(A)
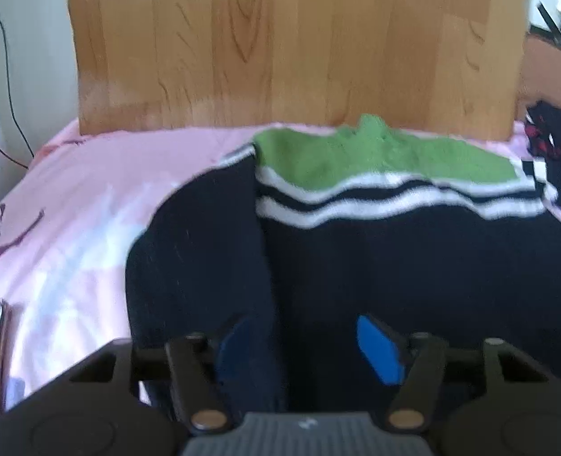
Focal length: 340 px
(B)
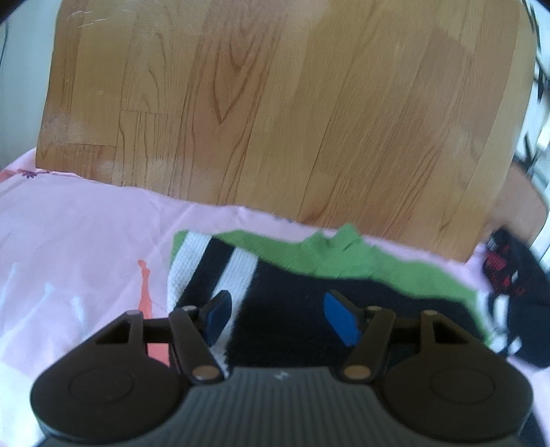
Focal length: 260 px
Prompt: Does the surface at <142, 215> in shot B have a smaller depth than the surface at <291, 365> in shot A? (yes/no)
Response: No

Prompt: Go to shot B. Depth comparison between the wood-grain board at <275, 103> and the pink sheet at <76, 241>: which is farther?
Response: The wood-grain board

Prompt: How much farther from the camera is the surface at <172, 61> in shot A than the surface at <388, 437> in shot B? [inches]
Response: 15.9 in

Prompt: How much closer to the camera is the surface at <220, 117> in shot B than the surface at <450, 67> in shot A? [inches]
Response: 6.9 in

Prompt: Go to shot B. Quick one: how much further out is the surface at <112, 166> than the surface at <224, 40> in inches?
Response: 2.3 in

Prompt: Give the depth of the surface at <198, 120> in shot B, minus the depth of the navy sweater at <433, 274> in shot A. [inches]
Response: 1.7 in

